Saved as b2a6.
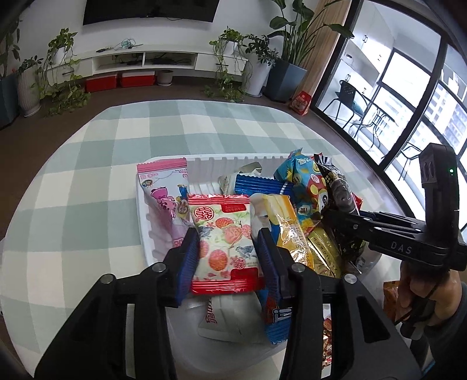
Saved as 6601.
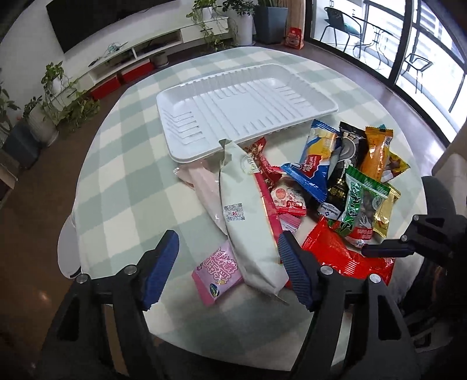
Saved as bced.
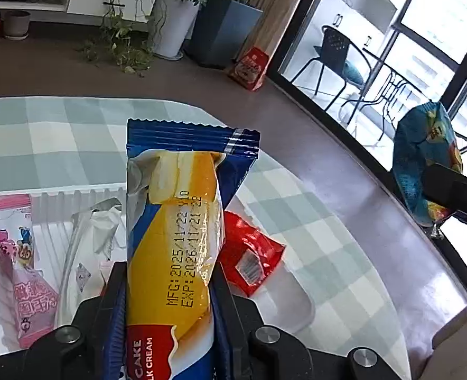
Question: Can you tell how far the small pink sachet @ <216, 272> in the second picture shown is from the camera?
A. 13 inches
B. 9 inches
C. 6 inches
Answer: C

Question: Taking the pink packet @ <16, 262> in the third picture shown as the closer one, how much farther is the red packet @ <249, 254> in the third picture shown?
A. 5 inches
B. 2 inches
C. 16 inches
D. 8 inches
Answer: A

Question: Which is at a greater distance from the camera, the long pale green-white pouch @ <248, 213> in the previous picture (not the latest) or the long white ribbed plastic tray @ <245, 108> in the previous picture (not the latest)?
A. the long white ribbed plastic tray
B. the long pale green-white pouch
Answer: A

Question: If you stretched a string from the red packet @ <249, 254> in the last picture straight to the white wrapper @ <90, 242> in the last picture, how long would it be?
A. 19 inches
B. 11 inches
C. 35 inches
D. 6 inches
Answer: D

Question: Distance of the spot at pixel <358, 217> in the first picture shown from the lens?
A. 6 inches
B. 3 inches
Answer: A

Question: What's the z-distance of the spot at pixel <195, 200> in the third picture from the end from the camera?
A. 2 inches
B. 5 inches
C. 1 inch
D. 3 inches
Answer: B

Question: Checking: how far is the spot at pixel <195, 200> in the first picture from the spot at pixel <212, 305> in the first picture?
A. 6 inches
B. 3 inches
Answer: B

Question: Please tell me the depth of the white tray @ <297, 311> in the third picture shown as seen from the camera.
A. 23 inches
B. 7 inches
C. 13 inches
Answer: C

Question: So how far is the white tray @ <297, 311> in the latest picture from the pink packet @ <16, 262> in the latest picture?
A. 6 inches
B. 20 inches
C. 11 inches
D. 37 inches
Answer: C

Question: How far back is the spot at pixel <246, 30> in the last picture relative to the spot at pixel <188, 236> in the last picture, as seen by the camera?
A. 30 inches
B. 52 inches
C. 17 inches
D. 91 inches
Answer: D

